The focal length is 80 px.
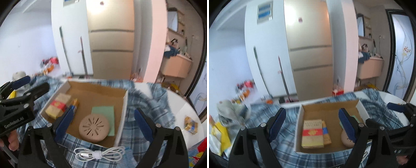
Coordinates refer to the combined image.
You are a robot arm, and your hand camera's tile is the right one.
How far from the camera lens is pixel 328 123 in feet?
0.857

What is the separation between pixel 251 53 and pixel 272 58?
0.484m

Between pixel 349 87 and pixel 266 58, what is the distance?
5.291 feet

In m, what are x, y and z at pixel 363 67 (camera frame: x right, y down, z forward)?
(0.882, -0.349, 1.135)

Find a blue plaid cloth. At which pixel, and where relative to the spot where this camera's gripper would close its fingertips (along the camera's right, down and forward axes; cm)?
(263, 113), offset (-21.4, 8.1, 15.4)

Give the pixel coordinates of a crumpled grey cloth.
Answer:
(230, 112)

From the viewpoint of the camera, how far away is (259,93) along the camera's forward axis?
60.79 inches

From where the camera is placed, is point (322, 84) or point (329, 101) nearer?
point (329, 101)

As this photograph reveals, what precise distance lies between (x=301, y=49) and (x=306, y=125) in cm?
82.7

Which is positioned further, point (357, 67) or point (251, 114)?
point (357, 67)

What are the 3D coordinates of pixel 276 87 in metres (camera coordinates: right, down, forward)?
(-0.746, -0.001, 1.555)

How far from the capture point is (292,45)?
78.7 centimetres

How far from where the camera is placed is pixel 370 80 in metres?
1.854

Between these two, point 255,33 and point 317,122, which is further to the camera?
point 255,33

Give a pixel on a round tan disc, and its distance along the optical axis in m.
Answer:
[346,140], 0.177 m

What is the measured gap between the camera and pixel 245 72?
2244 mm

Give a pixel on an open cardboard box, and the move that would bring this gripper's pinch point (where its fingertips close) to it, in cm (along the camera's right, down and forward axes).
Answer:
(325, 107), offset (5.2, 4.5, 17.6)

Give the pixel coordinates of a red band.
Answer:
(312,133)

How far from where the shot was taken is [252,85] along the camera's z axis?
7.560ft

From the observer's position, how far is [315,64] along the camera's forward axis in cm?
94.6

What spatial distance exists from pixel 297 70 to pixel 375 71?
4.931ft

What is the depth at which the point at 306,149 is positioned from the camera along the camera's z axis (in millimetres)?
180
